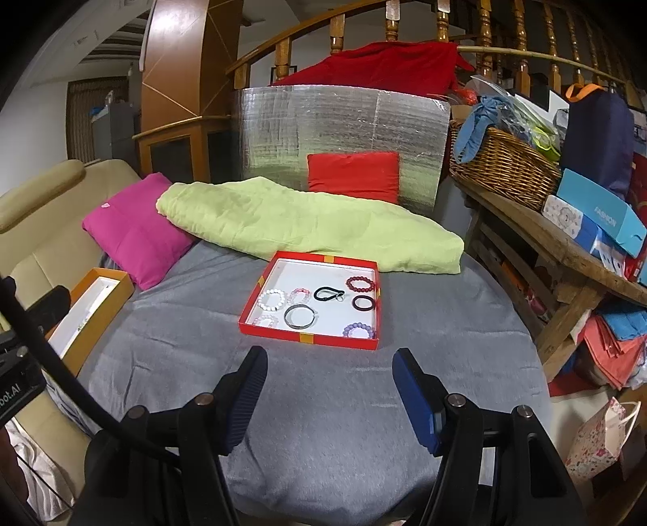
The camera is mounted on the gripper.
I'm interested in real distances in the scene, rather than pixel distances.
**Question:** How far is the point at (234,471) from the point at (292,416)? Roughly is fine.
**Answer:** ~13 cm

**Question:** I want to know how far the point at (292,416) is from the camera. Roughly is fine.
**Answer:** ~34 cm

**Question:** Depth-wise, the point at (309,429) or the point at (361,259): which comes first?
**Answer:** The point at (309,429)

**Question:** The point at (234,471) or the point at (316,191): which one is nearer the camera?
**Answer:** The point at (234,471)

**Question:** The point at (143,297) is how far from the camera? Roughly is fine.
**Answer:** ~52 cm

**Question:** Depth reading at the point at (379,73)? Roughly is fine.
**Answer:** ~78 cm

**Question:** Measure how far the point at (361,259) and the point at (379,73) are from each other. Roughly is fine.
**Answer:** ~88 cm

